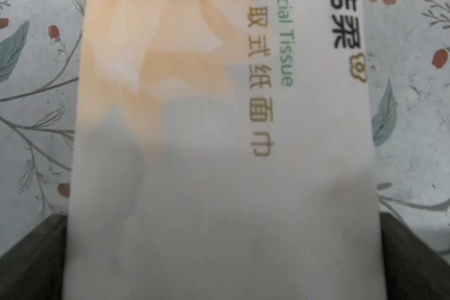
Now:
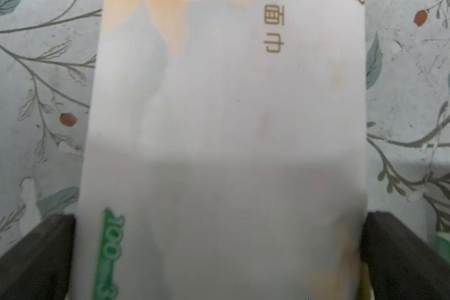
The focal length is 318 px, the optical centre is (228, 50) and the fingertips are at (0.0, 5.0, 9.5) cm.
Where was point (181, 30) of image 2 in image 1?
[158, 135]
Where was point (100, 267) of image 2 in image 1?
out of view
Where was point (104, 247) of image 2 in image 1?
out of view
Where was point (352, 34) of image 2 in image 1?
[354, 122]
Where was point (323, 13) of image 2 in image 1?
[317, 101]
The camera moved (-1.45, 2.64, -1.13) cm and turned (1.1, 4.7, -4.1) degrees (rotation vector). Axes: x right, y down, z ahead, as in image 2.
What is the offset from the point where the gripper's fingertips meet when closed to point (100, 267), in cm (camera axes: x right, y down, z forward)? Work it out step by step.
Match in image 1: out of view, so can't triangulate
Depth ≈ 8.8 cm
Right of the camera ≈ -3.5 cm
Down from the camera ≈ 5.6 cm
From the fingertips = (right, down, depth) - fingertips = (-3.5, 5.6, 8.8) - (0.0, 5.0, 9.5) = (-3.5, 0.6, -0.7) cm
Between the fingers? maybe
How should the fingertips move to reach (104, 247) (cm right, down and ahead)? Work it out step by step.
Match in image 1: out of view, so can't triangulate
Depth ≈ 8.8 cm
Right of the camera ≈ -3.4 cm
Down from the camera ≈ 5.1 cm
From the fingertips = (right, down, depth) - fingertips = (-3.4, 5.1, 8.8) - (0.0, 5.0, 9.5) = (-3.4, 0.1, -0.7) cm
Between the fingers? maybe
